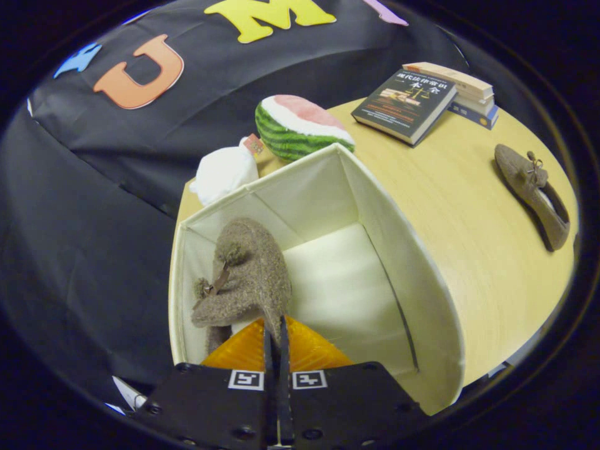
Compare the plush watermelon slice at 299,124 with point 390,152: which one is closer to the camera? the plush watermelon slice at 299,124
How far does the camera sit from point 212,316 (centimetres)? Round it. 12 cm
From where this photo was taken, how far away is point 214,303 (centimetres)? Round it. 13 cm
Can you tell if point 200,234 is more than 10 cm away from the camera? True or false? true
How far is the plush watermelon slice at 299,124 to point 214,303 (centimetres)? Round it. 31 cm
